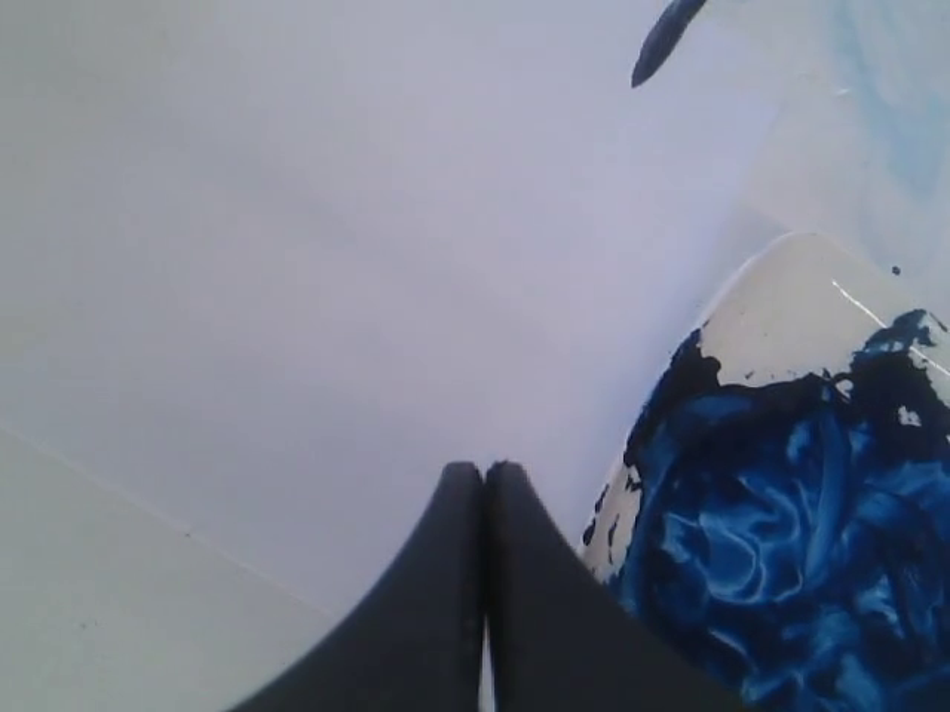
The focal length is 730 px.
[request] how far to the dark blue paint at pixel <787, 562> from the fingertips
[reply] approximately 7.4in
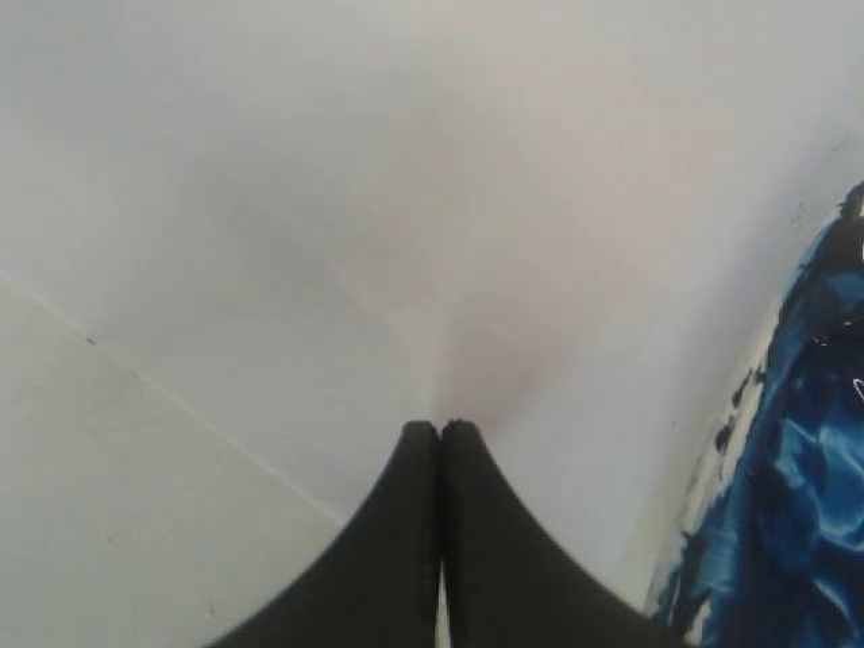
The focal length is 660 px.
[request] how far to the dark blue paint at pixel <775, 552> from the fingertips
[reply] approximately 3.7in
